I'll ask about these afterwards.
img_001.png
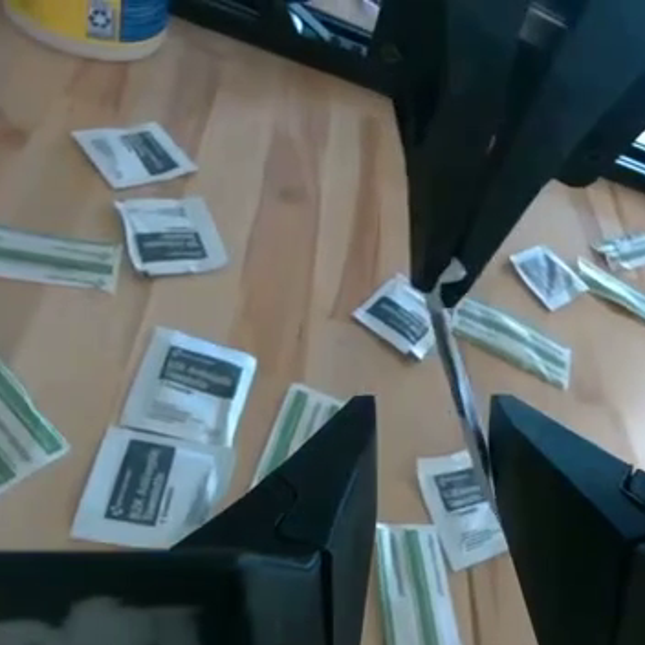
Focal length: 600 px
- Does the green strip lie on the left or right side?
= left
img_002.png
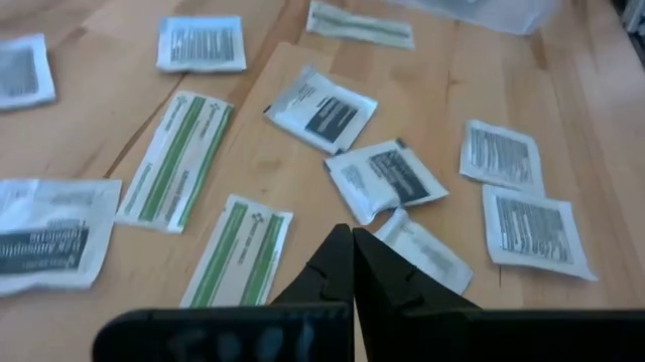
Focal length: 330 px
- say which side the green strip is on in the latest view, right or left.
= left
